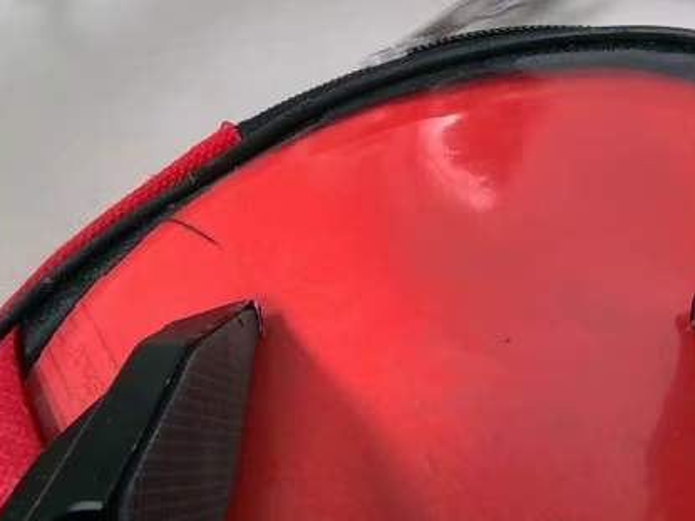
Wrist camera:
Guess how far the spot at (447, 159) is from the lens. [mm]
116 mm
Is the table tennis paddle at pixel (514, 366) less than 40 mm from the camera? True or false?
false
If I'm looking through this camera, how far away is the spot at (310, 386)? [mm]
103 mm
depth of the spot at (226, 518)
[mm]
92 mm
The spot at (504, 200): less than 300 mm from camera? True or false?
true
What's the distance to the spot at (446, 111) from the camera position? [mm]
117 mm
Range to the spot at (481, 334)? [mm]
104 mm
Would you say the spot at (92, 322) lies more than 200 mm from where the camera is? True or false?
false
